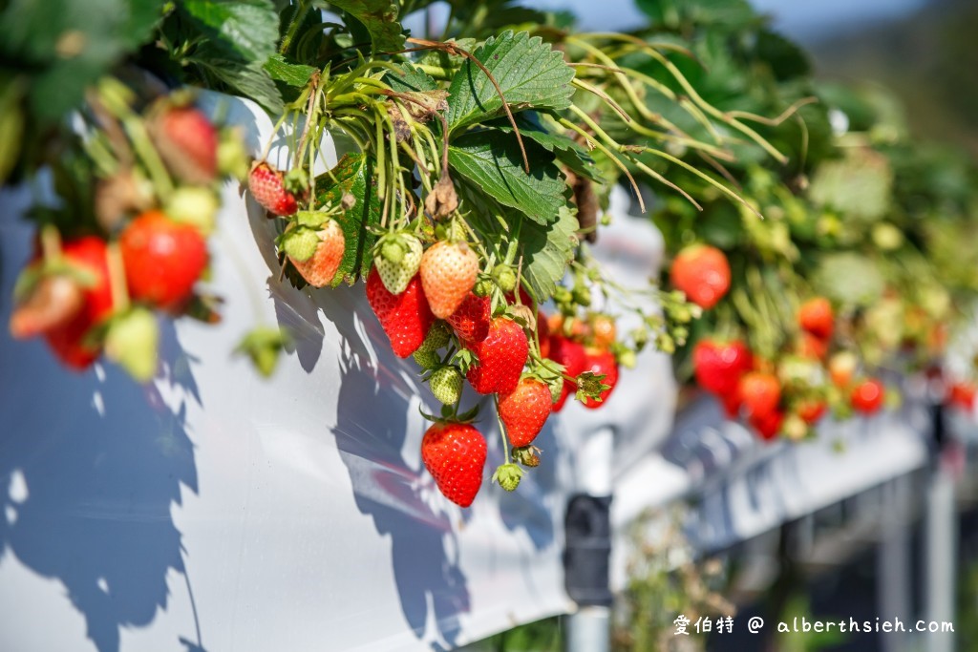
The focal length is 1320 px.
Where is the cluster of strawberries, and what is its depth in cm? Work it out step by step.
Position in the image: (451, 330)
Opposite edges: (254, 163), (547, 415)
Apparent size = sqrt((547 - 254)^2 + (415 - 163)^2) = 386 px
Actual size: about 17.2 cm
Distance from the camera = focal length * actual size / apparent size = 1320 * 17.2 / 386 = 58.8 cm
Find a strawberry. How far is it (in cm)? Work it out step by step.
Position in the image: (91, 307)
Opposite edges: (74, 368), (95, 237)
Apparent size = sqrt((95 - 74)^2 + (368 - 237)^2) = 133 px
Actual size: about 4.3 cm
Distance from the camera = focal length * actual size / apparent size = 1320 * 4.3 / 133 = 42.7 cm
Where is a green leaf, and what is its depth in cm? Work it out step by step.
Position in the image: (354, 217)
Opposite edges: (349, 155), (355, 282)
Apparent size = sqrt((355 - 349)^2 + (282 - 155)^2) = 127 px
Actual size: about 5.7 cm
Distance from the camera = focal length * actual size / apparent size = 1320 * 5.7 / 127 = 59.2 cm
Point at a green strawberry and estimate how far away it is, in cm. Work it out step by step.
Position in the image: (134, 343)
Opposite edges: (130, 310), (139, 381)
Apparent size = sqrt((139 - 130)^2 + (381 - 310)^2) = 72 px
Actual size: about 2.3 cm
Distance from the camera = focal length * actual size / apparent size = 1320 * 2.3 / 72 = 42.2 cm
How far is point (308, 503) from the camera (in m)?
0.632
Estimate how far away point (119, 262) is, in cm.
42.8
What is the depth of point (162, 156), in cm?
44.0
